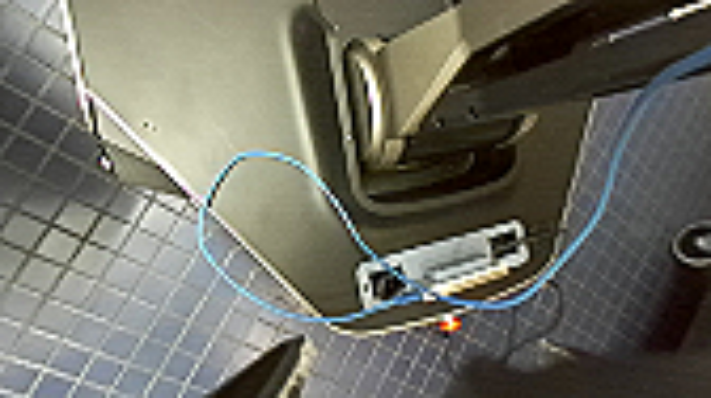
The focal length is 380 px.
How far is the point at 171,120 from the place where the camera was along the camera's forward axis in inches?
13.56

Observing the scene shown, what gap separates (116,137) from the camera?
13.55 inches

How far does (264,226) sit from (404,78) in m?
0.19

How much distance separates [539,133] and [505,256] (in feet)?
0.53

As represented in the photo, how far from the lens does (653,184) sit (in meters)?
1.03

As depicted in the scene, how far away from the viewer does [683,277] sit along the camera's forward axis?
1121mm

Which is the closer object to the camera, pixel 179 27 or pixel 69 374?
pixel 179 27

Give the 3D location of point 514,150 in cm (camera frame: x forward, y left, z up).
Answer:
(43.5, -18.8, 6.8)

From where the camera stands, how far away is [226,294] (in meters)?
0.68

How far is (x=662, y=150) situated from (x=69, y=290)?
1.40 m

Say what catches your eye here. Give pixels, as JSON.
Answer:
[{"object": "blue cable", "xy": [264, 158]}]

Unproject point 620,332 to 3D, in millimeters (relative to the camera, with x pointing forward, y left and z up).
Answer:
(1050, -750, -342)

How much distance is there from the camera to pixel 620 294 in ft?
3.40

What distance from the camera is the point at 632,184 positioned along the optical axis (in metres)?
1.00

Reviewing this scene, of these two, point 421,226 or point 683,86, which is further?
point 683,86

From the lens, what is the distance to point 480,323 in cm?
88.4

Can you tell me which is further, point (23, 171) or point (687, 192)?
point (687, 192)

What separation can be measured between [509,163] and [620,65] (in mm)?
274
